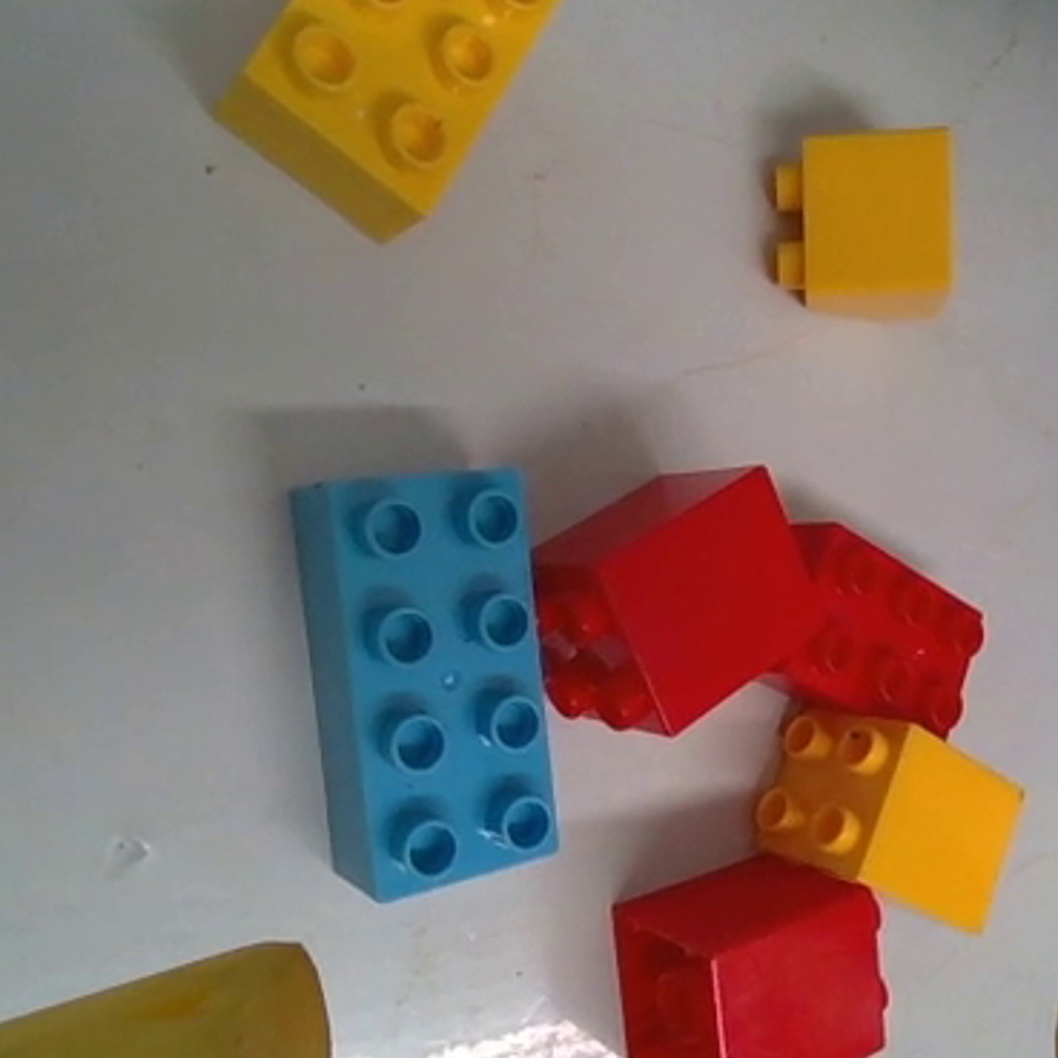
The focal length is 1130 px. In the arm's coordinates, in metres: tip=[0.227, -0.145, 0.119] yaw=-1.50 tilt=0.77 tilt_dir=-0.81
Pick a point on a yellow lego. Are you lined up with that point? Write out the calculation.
Yellow lego: pixel (368, 93)
Going straight down, the gripper lands at: (293, 812)
Gap right in the picture ≈ 0.005 m
Gap up in the picture ≈ 0.108 m
Picture right, in the arm's axes = (cos(yaw), sin(yaw)) = (cos(-1.50), sin(-1.50)) = (0.071, -0.997)
Picture up, in the arm's axes = (-sin(yaw), cos(yaw)) = (0.997, 0.071)
Move = gap right · picture right + gap up · picture up = 0.005 · (0.071, -0.997) + 0.108 · (0.997, 0.071) = (0.108, 0.003) m
New position = tip + move = (0.227, -0.145) + (0.108, 0.003) = (0.335, -0.142) m
Distance to move = √(0.108² + 0.003²) = 0.108 m
Lined up (within 0.02 m)? 0.108 ≥ 0.02, so no
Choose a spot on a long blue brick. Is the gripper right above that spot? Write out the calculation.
Long blue brick: pixel (420, 603)
Going straight down, the gripper lands at: (293, 812)
Gap right in the picture ≈ 0.013 m
Gap up in the picture ≈ 0.033 m
Picture right, in the arm's axes = (cos(yaw), sin(yaw)) = (cos(-1.50), sin(-1.50)) = (0.071, -0.997)
Picture up, in the arm's axes = (-sin(yaw), cos(yaw)) = (0.997, 0.071)
Move = gap right · picture right + gap up · picture up = 0.013 · (0.071, -0.997) + 0.033 · (0.997, 0.071) = (0.034, -0.011) m
New position = tip + move = (0.227, -0.145) + (0.034, -0.011) = (0.261, -0.156) m
Distance to move = √(0.034² + (-0.011)²) = 0.036 m
Lined up (within 0.02 m)? 0.036 ≥ 0.02, so no
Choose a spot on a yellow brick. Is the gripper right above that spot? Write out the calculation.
Yellow brick: pixel (864, 193)
Going straight down, the gripper lands at: (293, 812)
Gap right in the picture ≈ 0.104 m
Gap up in the picture ≈ 0.111 m
Picture right, in the arm's axes = (cos(yaw), sin(yaw)) = (cos(-1.50), sin(-1.50)) = (0.071, -0.997)
Picture up, in the arm's axes = (-sin(yaw), cos(yaw)) = (0.997, 0.071)
Move = gap right · picture right + gap up · picture up = 0.104 · (0.071, -0.997) + 0.111 · (0.997, 0.071) = (0.118, -0.096) m
New position = tip + move = (0.227, -0.145) + (0.118, -0.096) = (0.345, -0.241) m
Distance to move = √(0.118² + (-0.096)²) = 0.152 m
Lined up (within 0.02 m)? 0.152 ≥ 0.02, so no
